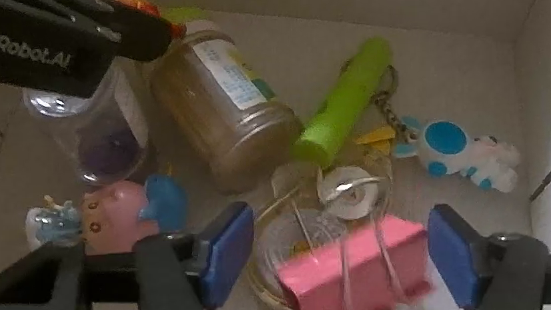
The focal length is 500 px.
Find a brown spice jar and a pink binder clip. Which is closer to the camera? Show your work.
Brown spice jar: pixel (227, 104), depth ~ 18.9 cm
Pink binder clip: pixel (353, 284), depth ~ 14.4 cm
Compare the depths: 14.4 < 18.9
Closer to the camera: pink binder clip
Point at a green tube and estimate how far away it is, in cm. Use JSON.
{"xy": [347, 97], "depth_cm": 21.3}
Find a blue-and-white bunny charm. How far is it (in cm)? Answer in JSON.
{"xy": [460, 151], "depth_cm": 21.1}
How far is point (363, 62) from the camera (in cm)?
23.3
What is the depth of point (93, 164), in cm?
17.7
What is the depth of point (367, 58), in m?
0.235
